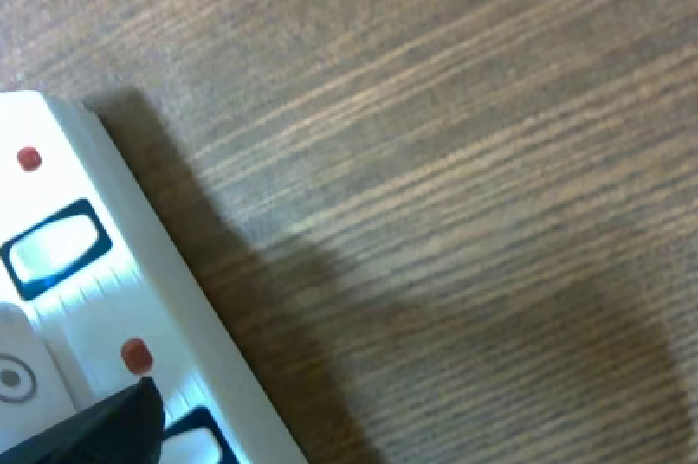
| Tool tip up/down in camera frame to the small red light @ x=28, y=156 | Up |
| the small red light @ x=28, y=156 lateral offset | 3.6 inches to the left |
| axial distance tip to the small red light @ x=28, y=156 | 1.9 inches |
